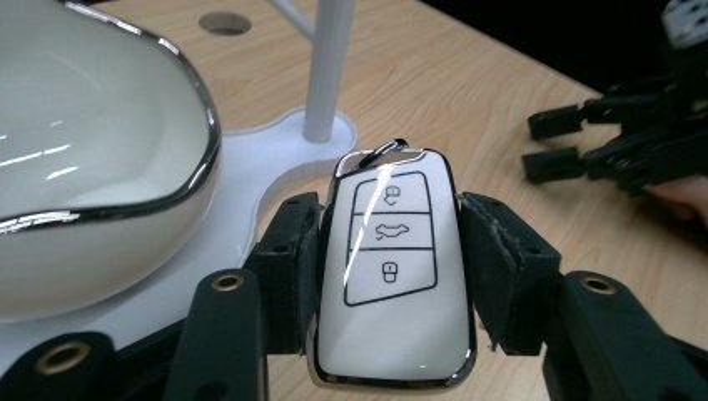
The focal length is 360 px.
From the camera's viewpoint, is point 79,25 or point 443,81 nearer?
point 79,25

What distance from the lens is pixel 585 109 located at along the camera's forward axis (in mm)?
290

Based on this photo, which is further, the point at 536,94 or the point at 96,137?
the point at 536,94

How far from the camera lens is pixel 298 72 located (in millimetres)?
324

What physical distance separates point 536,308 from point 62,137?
222mm

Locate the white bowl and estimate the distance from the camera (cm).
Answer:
(92, 167), 19.3 cm

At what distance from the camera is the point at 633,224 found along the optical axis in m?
0.275

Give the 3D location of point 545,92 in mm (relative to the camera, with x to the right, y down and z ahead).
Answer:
(202, -115, 382)

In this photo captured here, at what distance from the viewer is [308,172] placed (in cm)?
24.3

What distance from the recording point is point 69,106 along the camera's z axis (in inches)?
7.06

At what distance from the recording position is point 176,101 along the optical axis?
0.186 m

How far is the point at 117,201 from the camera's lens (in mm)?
191

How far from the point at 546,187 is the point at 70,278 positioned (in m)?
0.299

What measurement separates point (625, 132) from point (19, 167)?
1.267ft

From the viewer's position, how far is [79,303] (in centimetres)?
13.4

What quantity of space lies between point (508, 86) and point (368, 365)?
377 mm

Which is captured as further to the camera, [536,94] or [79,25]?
[536,94]

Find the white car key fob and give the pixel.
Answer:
(391, 276)

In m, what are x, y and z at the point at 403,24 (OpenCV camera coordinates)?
(0.058, -0.208, 0.425)
